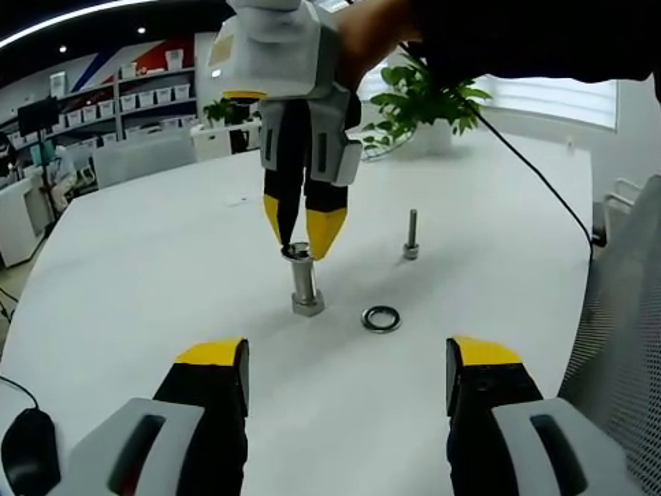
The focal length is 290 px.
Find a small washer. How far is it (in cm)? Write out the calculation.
Pixel: (372, 311)
Endpoints: (361, 319), (400, 319)
Size in pixels = 400 - 361 = 39 px
Actual size ≈ 3.5 cm
Distance from the camera = focal length * actual size / size in pixels = 290 * 3.5 / 39 = 26.0 cm
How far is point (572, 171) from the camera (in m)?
0.77
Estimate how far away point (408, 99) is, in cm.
85.6
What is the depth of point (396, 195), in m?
0.57
